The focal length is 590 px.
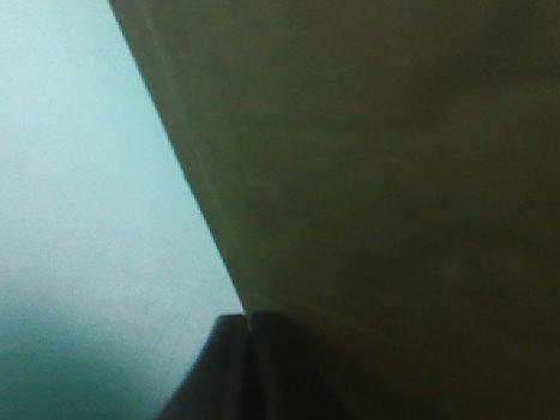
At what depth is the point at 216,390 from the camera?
0.087 metres

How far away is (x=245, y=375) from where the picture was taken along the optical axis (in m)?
0.095

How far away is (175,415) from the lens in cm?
8.0

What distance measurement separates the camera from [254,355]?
9.9 cm

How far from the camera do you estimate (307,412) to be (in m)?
0.081

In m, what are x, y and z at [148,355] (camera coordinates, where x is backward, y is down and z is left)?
(-0.405, 0.100, 0.090)

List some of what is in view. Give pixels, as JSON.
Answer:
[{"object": "teal-green cover", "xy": [10, 159]}]

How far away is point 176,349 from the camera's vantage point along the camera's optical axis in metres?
0.422

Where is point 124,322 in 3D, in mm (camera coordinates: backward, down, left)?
(-407, 78, 108)

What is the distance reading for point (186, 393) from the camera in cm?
8.6

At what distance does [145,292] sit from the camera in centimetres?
43.2
